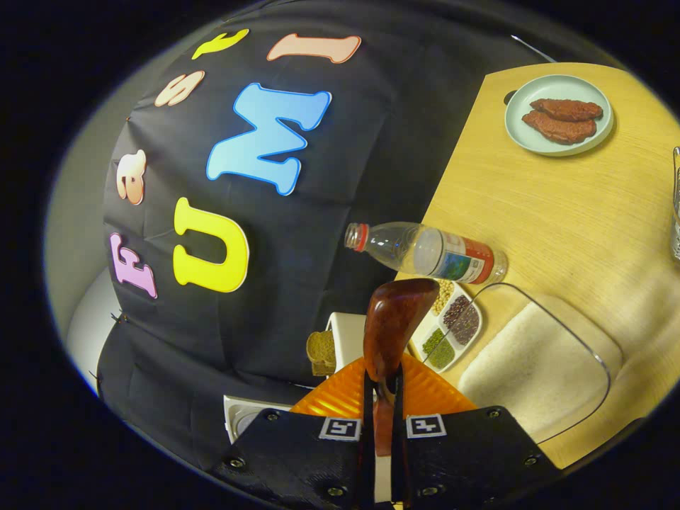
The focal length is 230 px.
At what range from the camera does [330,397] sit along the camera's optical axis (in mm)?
87

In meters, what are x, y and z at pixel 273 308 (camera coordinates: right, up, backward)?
(-0.240, -0.208, -0.756)

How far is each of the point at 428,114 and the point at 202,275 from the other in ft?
2.998

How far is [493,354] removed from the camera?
8.90 inches

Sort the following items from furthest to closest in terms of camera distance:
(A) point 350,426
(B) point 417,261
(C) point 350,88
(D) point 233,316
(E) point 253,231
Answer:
(D) point 233,316 > (E) point 253,231 > (C) point 350,88 > (B) point 417,261 > (A) point 350,426

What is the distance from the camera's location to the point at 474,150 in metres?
0.373

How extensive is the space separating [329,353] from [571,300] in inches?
15.95

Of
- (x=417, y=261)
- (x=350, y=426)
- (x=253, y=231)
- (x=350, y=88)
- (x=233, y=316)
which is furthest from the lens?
(x=233, y=316)

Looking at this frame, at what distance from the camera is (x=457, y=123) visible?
48.9 cm

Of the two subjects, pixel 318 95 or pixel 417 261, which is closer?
pixel 417 261

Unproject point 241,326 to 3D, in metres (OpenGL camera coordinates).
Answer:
(-0.389, -0.304, -0.779)

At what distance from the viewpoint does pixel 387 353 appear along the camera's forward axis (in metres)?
0.094

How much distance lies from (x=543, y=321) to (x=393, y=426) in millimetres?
230

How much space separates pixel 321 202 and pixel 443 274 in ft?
1.482

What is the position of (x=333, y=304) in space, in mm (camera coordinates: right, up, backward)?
(-26, -192, -760)

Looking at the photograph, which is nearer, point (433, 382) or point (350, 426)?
point (350, 426)

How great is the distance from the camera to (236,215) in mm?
632

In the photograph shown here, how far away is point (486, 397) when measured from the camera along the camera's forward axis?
202mm

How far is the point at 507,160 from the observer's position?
278 mm

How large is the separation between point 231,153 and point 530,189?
719 mm

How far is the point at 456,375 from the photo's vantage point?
289 mm

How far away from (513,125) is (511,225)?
20.7cm

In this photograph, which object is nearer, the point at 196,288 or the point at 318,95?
the point at 318,95
